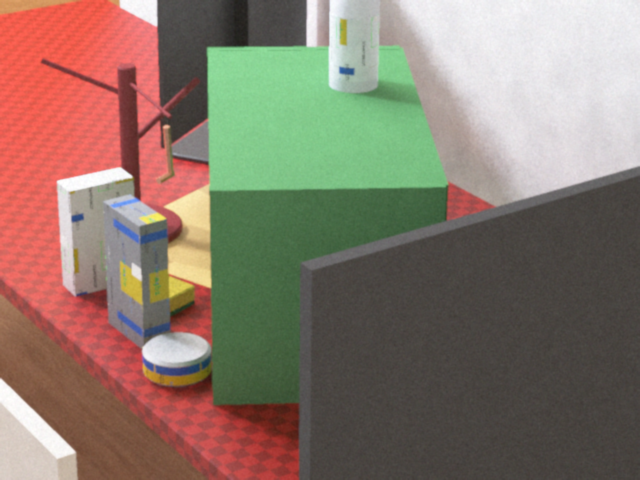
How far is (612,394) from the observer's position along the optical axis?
77.68 inches

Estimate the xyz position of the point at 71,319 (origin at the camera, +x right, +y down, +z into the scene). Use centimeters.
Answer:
(-32.8, 10.5, 225.6)

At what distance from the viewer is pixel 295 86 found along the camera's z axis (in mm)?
2259

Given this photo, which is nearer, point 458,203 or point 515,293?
point 515,293

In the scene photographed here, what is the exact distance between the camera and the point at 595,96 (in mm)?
2435

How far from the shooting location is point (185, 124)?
2.623 meters

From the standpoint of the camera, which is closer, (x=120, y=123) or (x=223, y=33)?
(x=120, y=123)

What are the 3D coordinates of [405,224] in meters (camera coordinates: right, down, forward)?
(0.099, -0.018, 1.975)

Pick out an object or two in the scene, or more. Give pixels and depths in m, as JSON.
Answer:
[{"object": "hex key", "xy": [168, 156], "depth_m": 2.288}]

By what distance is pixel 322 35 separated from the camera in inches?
117.69

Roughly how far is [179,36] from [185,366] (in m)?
0.657

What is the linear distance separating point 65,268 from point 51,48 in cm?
103.1

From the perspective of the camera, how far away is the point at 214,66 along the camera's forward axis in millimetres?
2328

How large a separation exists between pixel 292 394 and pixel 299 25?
1.058 metres

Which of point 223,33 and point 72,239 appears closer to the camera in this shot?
point 72,239

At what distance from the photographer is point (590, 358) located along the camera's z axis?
1.927m

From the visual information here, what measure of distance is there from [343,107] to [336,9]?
0.128 m

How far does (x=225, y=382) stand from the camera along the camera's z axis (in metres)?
2.048
